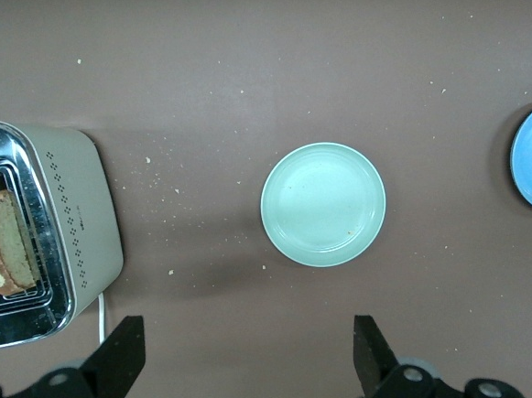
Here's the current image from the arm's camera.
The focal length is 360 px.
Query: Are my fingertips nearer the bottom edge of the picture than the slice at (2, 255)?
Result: Yes.
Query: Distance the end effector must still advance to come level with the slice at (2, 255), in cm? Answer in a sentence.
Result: Only counting the approach direction, the slice at (2, 255) is forward of the fingertip plane by 17 centimetres.
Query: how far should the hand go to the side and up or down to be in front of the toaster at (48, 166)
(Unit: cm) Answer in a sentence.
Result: Pointing the fingers straight at the toaster calls for a shift of 24 centimetres to the left and 7 centimetres up.
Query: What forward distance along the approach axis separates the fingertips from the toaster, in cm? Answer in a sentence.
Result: To be level with the toaster, the gripper must still advance 24 centimetres.
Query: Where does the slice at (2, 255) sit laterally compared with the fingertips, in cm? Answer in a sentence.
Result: In the left-right direction, the slice at (2, 255) is displaced from the claw by 25 centimetres to the left.
